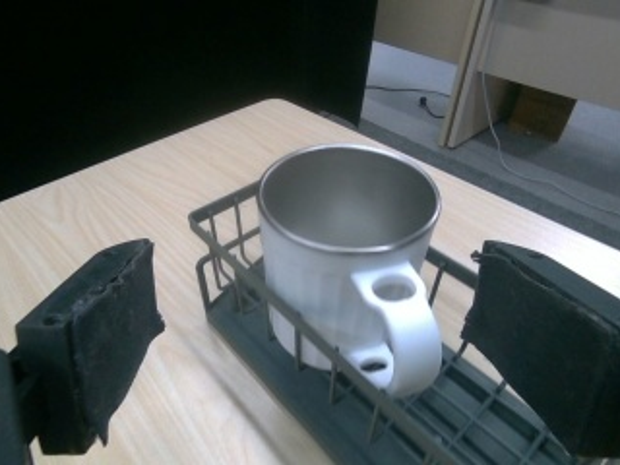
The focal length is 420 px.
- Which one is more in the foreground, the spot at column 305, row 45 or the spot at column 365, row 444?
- Pretty sure it's the spot at column 365, row 444.
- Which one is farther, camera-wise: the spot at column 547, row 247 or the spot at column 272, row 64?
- The more distant is the spot at column 272, row 64.
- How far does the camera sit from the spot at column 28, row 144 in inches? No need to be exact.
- 30 inches from the camera.
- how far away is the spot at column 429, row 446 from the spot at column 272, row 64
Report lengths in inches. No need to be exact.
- roughly 47 inches
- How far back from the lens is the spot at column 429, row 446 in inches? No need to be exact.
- Maybe 6 inches.
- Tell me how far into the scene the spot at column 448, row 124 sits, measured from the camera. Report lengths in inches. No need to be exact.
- Close to 69 inches.
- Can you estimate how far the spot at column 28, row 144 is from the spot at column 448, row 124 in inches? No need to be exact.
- The distance is about 59 inches.
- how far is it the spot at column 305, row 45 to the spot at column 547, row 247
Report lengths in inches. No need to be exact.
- roughly 42 inches
